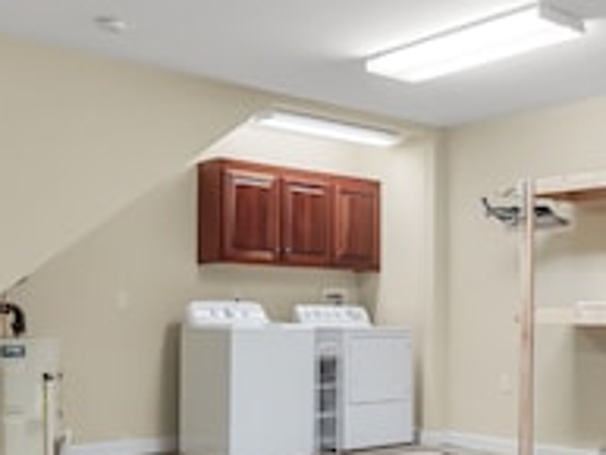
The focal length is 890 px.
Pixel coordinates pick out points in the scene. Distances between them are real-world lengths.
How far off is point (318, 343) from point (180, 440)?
1.26 metres

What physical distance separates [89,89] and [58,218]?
0.81 m

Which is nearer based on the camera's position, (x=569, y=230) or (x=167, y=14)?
(x=167, y=14)

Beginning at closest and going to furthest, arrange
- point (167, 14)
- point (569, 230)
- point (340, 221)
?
point (167, 14)
point (569, 230)
point (340, 221)

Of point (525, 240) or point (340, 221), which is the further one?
point (340, 221)

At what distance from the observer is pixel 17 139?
5504mm

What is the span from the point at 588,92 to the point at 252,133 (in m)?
2.81

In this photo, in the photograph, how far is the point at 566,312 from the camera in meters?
5.35

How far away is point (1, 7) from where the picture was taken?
5.00 metres

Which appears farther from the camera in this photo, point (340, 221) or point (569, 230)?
point (340, 221)

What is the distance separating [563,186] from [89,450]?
3817 millimetres

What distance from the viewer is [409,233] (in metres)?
7.49

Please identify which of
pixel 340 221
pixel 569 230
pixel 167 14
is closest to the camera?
pixel 167 14

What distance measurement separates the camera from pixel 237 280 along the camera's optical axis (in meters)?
7.48

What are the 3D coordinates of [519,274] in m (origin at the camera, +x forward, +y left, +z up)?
(5.98, -1.52, -0.33)

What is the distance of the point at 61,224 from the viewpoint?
5.58m

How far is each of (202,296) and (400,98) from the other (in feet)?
7.48

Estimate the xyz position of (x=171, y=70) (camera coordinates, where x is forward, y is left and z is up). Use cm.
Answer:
(602, 78, 98)

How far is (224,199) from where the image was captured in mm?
6962

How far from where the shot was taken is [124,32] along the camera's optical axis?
5286 millimetres

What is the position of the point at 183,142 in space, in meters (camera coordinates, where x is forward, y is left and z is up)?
(6.07, 0.72, 0.53)

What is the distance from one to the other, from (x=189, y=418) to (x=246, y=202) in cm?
168

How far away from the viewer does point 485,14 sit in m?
4.62
